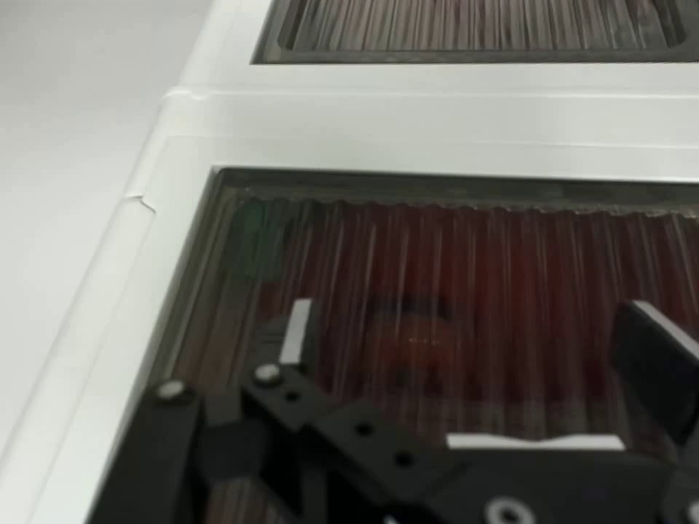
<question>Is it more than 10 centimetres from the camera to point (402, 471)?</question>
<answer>No.</answer>
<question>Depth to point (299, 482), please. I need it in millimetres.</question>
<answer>The camera is 107 millimetres from point (299, 482).</answer>
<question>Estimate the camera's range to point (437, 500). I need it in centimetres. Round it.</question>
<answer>It's roughly 7 centimetres from the lens.</answer>
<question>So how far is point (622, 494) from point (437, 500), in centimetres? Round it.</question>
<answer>Just about 3 centimetres.</answer>
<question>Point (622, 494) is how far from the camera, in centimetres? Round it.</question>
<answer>Somewhere near 8 centimetres.</answer>
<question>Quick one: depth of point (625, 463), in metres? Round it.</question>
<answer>Maybe 0.09 metres.</answer>
